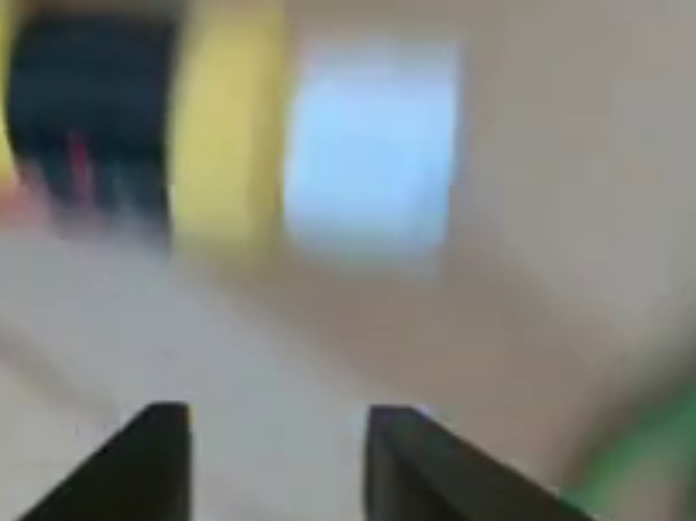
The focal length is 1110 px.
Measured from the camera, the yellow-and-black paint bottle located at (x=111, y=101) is 13.5cm away.
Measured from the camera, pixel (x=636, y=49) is 16.4cm away.
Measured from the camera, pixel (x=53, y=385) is 21.2cm away.
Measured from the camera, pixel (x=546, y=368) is 19.5cm away.
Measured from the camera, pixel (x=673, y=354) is 19.0cm away.
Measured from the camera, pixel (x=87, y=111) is 13.5cm away.
